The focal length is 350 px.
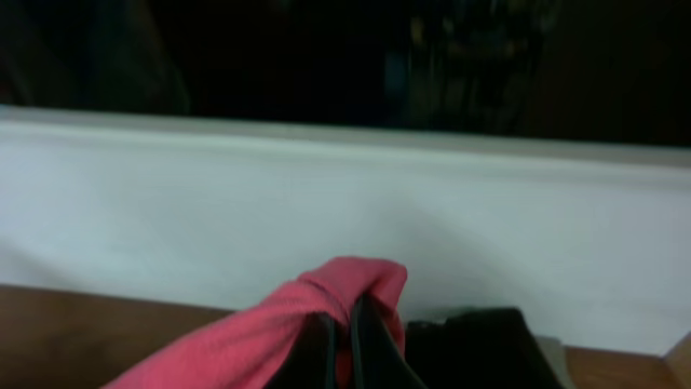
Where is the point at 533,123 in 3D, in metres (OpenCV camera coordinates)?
(0.249, -0.090, 0.452)

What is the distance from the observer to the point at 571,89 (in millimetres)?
423

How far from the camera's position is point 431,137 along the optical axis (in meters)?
0.430

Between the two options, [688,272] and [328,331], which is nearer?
[328,331]

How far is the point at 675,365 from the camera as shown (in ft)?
1.958

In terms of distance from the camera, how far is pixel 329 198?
0.480 metres

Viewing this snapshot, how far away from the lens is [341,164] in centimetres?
44.6

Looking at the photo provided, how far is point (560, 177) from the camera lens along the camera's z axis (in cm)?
42.5

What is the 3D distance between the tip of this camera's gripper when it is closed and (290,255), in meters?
0.472

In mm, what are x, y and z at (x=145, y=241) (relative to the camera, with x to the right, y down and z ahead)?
(-325, 80, 574)

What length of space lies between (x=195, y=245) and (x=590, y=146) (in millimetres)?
576

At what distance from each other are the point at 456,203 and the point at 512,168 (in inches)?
3.21

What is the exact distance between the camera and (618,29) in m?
0.382

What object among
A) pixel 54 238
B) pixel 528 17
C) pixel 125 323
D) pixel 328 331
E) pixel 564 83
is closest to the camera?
pixel 328 331

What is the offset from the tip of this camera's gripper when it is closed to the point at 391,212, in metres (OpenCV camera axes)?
(0.068, -0.008, 0.388)

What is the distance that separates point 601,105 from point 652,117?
6.4 cm

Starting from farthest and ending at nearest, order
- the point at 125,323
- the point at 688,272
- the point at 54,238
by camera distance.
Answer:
the point at 125,323 → the point at 54,238 → the point at 688,272

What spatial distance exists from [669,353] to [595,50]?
56.6 cm

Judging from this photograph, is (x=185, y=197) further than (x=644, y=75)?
Yes

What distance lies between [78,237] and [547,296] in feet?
2.552

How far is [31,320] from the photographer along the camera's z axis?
66.0 centimetres

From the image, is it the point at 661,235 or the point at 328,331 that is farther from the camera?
the point at 661,235

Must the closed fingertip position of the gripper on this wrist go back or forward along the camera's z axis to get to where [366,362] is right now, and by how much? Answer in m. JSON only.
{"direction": "back", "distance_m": 0.033}

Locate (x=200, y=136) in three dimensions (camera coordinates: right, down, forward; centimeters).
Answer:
(-17.8, -7.0, 43.7)

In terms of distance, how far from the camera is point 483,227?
0.482 metres

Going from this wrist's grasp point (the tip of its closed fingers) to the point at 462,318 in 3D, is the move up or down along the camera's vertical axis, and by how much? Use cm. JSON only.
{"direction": "down", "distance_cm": 16.1}

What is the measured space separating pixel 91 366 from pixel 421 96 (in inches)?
27.18
